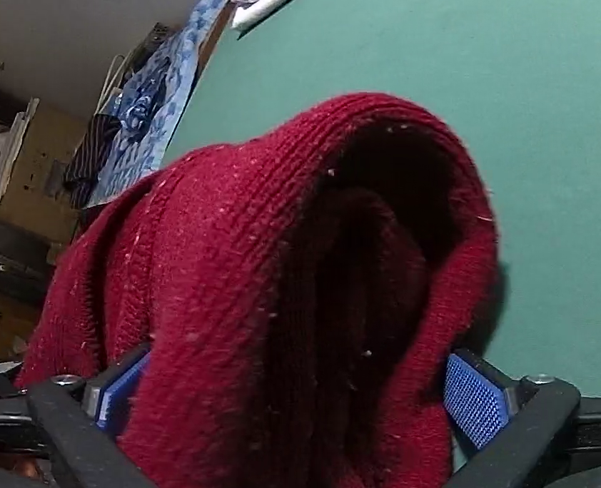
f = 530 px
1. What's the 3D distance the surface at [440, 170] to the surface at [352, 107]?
4 centimetres
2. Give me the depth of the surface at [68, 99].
173 centimetres
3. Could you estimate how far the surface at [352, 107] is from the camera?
12 centimetres
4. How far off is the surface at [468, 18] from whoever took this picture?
25 centimetres
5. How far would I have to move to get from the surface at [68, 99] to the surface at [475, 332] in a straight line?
187 centimetres
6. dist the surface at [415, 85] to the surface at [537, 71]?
8 centimetres
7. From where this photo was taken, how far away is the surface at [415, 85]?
26 centimetres
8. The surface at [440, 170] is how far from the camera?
14 centimetres
